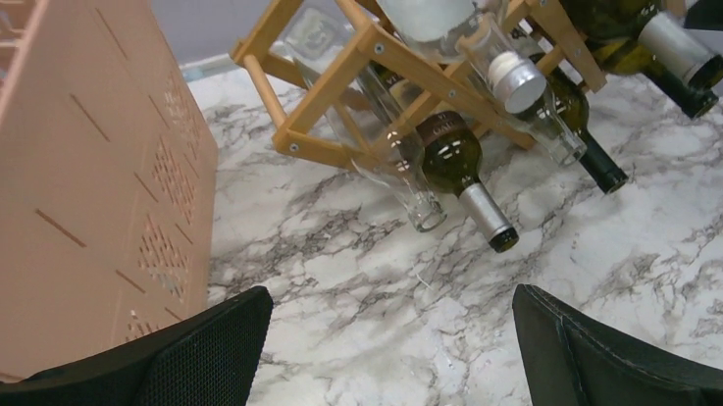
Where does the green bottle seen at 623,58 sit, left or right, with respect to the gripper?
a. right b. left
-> a
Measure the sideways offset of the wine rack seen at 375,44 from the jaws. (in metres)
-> left by 0.017 metres
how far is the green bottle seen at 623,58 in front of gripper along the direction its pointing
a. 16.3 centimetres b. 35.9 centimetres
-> b
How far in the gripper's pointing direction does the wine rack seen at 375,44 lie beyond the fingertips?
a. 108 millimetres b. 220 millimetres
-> b
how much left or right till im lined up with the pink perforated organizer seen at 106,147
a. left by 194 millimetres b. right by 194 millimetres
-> a
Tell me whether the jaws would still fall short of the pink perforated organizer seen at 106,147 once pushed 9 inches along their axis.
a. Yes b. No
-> b
